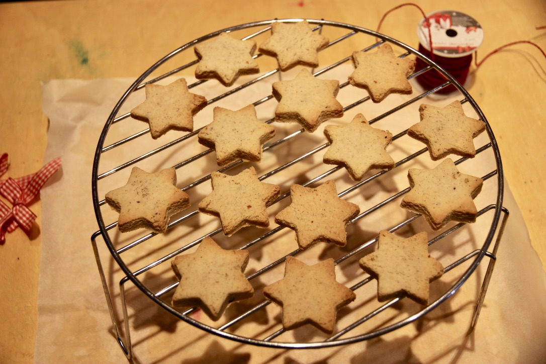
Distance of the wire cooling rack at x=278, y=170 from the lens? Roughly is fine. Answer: 0.63 metres
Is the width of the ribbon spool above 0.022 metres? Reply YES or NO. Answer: YES
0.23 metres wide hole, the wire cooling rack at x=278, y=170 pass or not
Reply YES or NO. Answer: NO
